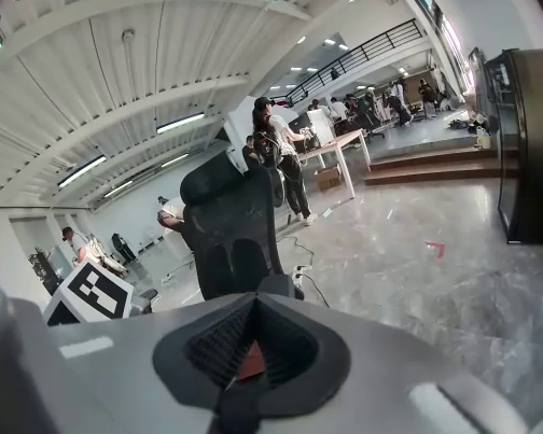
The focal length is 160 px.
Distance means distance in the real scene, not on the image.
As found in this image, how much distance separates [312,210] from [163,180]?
4.78 metres

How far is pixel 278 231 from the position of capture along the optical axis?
2.23 m

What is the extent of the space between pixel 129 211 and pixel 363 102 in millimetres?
7272

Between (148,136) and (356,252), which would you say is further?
(148,136)

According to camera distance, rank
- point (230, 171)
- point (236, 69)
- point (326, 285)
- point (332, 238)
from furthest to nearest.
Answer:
point (236, 69) → point (332, 238) → point (326, 285) → point (230, 171)

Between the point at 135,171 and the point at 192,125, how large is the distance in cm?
240.3

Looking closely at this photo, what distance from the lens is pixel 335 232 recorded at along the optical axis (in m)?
1.65

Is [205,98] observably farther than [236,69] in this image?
Yes

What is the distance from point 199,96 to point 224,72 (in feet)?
2.81

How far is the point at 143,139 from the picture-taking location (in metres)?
3.37

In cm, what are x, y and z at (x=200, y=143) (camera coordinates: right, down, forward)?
(-239.8, -251.7, 498.2)

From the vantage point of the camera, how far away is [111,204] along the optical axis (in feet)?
12.42

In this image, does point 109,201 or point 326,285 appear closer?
point 326,285

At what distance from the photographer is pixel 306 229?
1.95 m

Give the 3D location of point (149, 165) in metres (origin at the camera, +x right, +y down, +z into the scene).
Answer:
(-3.907, -1.657, 4.285)

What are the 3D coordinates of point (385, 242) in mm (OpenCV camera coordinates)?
(928, 213, 1188)

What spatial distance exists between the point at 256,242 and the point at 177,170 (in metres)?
5.36

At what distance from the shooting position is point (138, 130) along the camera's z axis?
2.84m

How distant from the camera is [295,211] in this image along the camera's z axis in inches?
85.12

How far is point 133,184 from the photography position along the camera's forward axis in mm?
4100

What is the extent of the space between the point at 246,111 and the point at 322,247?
16.312 feet

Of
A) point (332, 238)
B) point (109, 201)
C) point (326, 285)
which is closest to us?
point (326, 285)

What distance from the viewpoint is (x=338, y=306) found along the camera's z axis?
3.067ft
